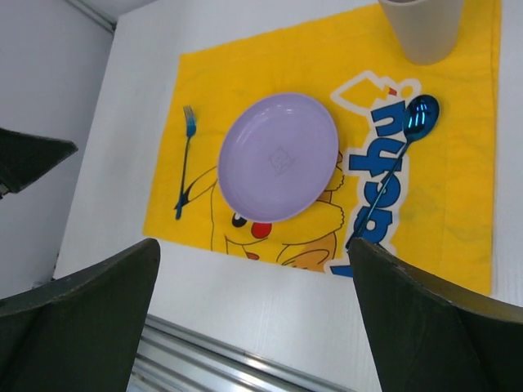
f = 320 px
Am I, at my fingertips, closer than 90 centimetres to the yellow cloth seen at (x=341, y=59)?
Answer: yes
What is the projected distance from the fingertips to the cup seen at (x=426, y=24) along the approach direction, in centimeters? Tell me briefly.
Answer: Close to 26.9 centimetres.
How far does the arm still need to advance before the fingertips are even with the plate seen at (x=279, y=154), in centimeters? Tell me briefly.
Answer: Approximately 28.5 centimetres.
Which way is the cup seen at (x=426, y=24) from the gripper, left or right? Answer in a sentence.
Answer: I'd say right.
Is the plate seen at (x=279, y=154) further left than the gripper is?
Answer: no
